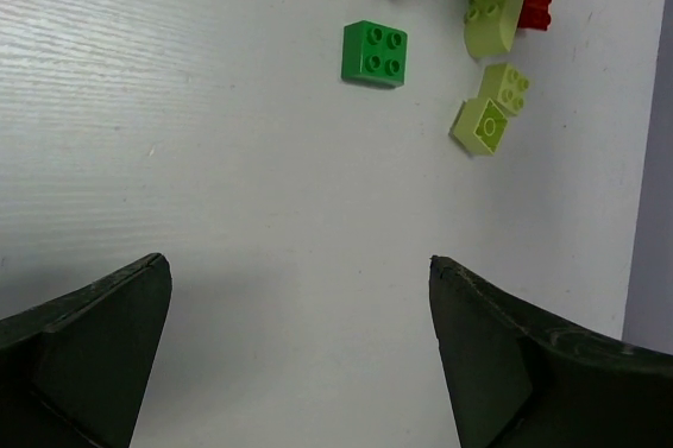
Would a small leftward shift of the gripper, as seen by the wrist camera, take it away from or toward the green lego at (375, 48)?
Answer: Away from
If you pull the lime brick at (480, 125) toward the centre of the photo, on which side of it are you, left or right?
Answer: Left
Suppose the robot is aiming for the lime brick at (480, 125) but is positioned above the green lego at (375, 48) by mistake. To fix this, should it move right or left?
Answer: Right
